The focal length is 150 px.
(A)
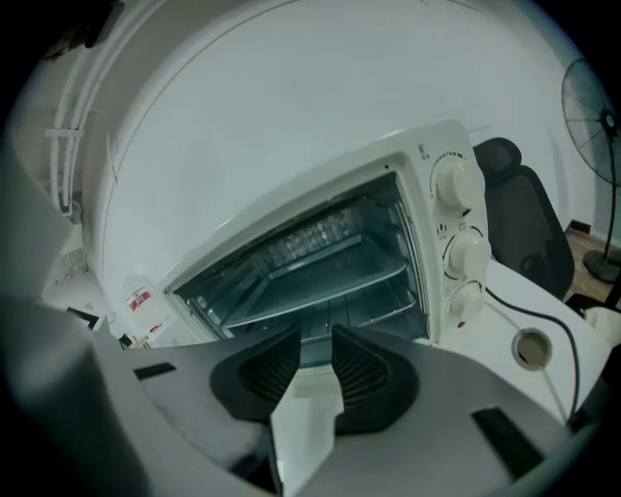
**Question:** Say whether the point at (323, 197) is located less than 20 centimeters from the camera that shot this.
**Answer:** yep

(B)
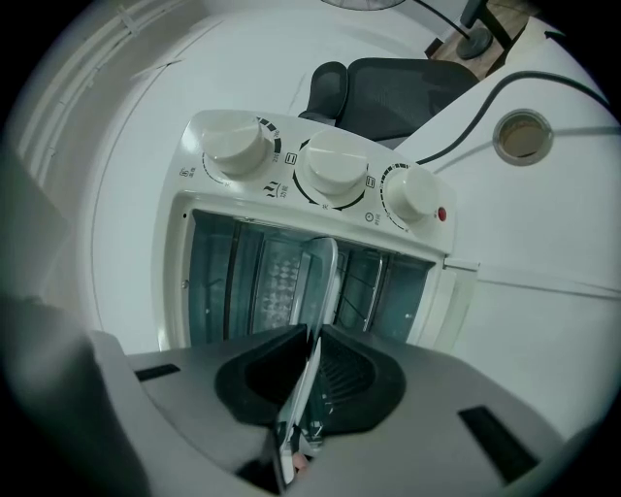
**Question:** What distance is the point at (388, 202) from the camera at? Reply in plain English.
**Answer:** Seen from the camera, the point at (388, 202) lies at a depth of 9.5 centimeters.

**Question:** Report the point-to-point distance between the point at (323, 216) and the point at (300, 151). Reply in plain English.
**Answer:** Measured point to point, the point at (323, 216) and the point at (300, 151) are 4.5 centimeters apart.

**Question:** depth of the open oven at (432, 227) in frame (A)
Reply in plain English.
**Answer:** The depth of the open oven at (432, 227) in frame (A) is 9.6 centimeters.

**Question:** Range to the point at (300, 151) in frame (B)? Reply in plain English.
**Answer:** The estimated depth of the point at (300, 151) in frame (B) from the camera is 8.3 centimeters.

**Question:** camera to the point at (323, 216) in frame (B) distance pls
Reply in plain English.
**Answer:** From where the picture was taken, the point at (323, 216) in frame (B) is about 8.9 centimeters away.

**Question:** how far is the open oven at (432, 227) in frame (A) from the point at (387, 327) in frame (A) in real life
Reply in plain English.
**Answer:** The open oven at (432, 227) in frame (A) lies at a distance from the point at (387, 327) in frame (A) of about 18.1 centimeters.

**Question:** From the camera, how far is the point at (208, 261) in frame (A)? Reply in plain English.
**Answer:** The camera is separated from the point at (208, 261) in frame (A) by 13.4 centimeters.

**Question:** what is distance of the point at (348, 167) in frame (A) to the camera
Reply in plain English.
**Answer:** The point at (348, 167) in frame (A) lies at roughly 9.0 centimeters from the camera.

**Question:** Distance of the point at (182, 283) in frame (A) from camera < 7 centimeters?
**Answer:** nope

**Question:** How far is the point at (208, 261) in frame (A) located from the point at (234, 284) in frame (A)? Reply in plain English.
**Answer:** The point at (234, 284) in frame (A) lies at a distance from the point at (208, 261) in frame (A) of about 19.1 centimeters.

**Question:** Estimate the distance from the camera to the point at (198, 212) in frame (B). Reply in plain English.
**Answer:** Seen from the camera, the point at (198, 212) in frame (B) lies at a depth of 8.6 centimeters.

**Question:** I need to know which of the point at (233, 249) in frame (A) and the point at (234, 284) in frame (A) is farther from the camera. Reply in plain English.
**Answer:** Comparing the point at (234, 284) in frame (A) and the point at (233, 249) in frame (A), the more distant object is the point at (234, 284) in frame (A).

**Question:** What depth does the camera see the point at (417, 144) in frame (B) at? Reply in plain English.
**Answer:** The distance between the lens and the point at (417, 144) in frame (B) is 19.3 centimeters.

